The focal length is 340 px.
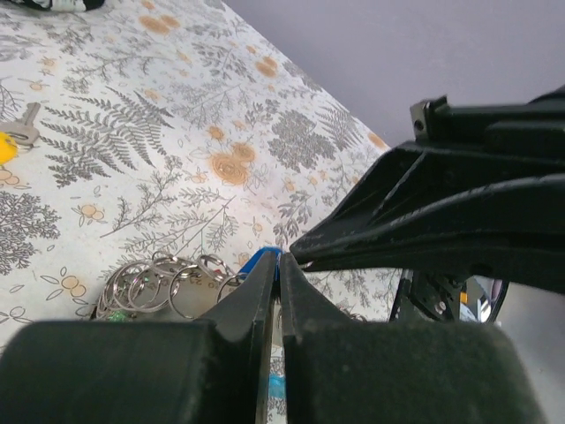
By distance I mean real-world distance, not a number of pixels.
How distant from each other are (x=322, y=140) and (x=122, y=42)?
0.965ft

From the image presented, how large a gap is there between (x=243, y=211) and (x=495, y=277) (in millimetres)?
244

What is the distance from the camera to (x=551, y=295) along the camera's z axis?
626mm

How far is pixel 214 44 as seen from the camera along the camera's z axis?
53.3 centimetres

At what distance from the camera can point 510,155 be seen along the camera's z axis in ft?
0.428

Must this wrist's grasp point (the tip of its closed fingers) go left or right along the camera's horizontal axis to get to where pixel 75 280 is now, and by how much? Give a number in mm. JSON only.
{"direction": "left", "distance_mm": 133}

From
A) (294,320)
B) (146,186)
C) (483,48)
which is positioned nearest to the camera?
(294,320)

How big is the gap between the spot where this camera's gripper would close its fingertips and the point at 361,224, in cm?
4.3

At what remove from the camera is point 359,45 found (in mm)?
642

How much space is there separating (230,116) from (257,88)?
109mm

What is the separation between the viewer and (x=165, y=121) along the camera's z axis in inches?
14.34

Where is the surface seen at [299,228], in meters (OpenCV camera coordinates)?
(0.016, 0.013, 0.374)

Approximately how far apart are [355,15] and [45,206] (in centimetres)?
60.3

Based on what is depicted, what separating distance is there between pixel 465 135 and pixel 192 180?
9.62 inches

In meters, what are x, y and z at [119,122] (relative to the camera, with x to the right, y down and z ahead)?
(-0.159, -0.090, 0.328)

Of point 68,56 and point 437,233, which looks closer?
point 437,233

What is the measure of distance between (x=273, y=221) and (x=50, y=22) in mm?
318

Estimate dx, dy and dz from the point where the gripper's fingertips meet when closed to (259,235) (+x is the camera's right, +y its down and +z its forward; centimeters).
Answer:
(-2.1, 0.0, 18.6)

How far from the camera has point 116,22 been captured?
1.400 ft

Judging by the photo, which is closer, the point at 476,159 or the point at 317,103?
the point at 476,159

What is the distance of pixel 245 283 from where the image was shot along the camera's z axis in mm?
106

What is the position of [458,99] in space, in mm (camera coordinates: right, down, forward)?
(318, -214, 623)

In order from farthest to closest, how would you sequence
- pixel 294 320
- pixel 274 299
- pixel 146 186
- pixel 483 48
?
pixel 483 48
pixel 146 186
pixel 274 299
pixel 294 320

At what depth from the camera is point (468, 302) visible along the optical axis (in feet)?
1.526

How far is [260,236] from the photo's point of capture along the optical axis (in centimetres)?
33.6

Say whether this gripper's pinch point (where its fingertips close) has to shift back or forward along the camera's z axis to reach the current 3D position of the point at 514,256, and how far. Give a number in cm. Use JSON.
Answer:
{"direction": "back", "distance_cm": 2.2}
